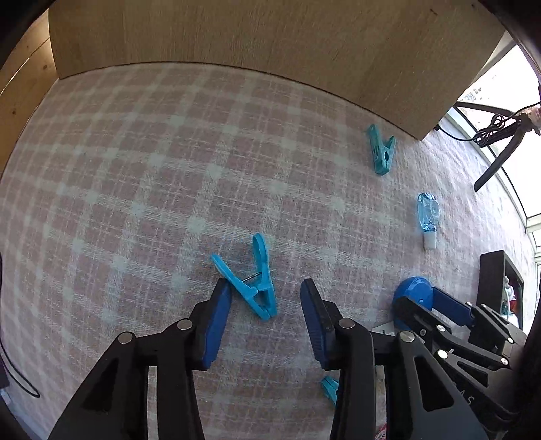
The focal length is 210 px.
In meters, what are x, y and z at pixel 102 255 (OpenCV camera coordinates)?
(-0.108, 0.018, 0.104)

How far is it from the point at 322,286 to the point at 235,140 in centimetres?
11.9

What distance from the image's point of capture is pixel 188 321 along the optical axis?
0.247ft

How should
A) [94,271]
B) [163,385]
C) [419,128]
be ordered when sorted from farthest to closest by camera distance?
1. [419,128]
2. [94,271]
3. [163,385]

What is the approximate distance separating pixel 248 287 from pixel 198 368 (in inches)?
2.23

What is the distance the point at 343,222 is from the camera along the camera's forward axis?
141mm

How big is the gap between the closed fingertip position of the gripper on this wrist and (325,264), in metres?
0.039

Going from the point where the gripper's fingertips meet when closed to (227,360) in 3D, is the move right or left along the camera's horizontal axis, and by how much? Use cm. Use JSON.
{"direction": "left", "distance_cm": 2.5}

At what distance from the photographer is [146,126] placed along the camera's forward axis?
131 mm

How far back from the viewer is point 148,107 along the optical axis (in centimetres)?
13.4

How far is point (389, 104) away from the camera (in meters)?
0.172

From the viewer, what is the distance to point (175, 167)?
0.130 meters

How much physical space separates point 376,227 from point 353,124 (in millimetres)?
101

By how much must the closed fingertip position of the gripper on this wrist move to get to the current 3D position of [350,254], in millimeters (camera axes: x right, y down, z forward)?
(58, -17, 6)

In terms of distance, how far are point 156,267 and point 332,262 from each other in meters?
0.114

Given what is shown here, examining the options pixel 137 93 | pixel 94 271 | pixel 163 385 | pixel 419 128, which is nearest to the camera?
pixel 163 385

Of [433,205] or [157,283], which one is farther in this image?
[433,205]

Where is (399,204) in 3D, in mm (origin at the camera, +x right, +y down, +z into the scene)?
(116, -20, 157)

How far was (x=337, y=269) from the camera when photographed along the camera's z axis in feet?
0.436

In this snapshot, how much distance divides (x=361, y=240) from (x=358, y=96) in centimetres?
15.6

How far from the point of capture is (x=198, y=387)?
0.099 m

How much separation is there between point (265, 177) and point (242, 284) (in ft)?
0.236

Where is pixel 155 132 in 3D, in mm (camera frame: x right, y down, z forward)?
(-87, -74, 132)

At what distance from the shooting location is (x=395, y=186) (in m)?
0.160

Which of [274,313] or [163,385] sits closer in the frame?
[163,385]

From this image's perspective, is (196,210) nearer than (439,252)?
Yes

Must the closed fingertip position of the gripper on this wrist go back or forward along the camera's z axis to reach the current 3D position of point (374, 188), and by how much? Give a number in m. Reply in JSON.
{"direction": "forward", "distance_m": 0.024}
